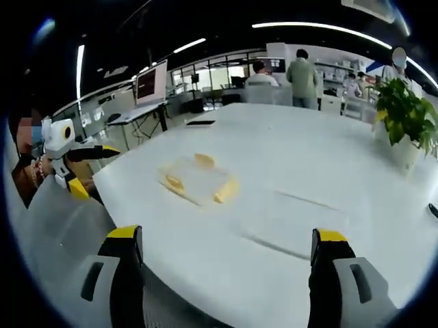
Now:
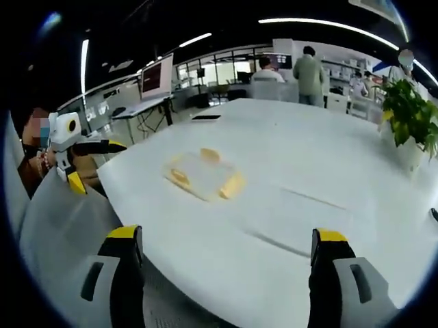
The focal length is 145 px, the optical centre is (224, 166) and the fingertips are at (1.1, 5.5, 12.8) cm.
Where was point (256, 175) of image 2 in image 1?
[250, 179]
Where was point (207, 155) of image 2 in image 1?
[202, 160]
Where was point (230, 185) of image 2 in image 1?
[224, 190]
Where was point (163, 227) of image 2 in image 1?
[160, 232]
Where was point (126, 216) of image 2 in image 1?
[122, 221]
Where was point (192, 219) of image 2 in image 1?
[188, 223]
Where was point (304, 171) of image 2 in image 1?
[298, 173]
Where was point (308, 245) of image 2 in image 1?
[305, 247]
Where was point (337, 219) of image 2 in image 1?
[331, 220]
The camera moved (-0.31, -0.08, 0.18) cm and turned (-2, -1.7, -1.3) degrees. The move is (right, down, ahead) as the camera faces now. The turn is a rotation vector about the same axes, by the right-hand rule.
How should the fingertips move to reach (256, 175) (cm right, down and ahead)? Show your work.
Same point in image 1: (250, 179)
Lens distortion: small
With the camera's turn undone = (250, 179) rotated by (2, 1.7, 1.3) degrees = (254, 175)
Parallax in x = 254 - 256 = -2 px, too small to triangulate
Depth ≈ 30.1 cm
Right of the camera = (x - centre x) × depth / focal length = (256 - 224) × 30.1 / 145 = 6.6 cm
Down from the camera = (y - centre y) × depth / focal length = (175 - 166) × 30.1 / 145 = 1.9 cm
From the fingertips = (right, down, depth) - fingertips = (6.6, 1.9, 30.1) - (1.1, 5.5, 12.8) = (5.5, -3.6, 17.3) cm
If I closed now, would that point be between the fingertips? no
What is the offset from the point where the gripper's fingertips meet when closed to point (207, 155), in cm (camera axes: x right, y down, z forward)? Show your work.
Same point in image 1: (202, 160)
Lens distortion: small
With the camera's turn undone = (202, 160) rotated by (2, 1.7, 1.3) degrees = (207, 155)
Parallax in x = 207 - 207 = 0 px, too small to triangulate
Depth ≈ 35.1 cm
Right of the camera = (x - centre x) × depth / focal length = (207 - 224) × 35.1 / 145 = -4.1 cm
Down from the camera = (y - centre y) × depth / focal length = (155 - 166) × 35.1 / 145 = -2.7 cm
From the fingertips = (right, down, depth) - fingertips = (-4.1, -2.7, 35.1) - (1.1, 5.5, 12.8) = (-5.2, -8.2, 22.3) cm
If I closed now, would that point be between the fingertips? no
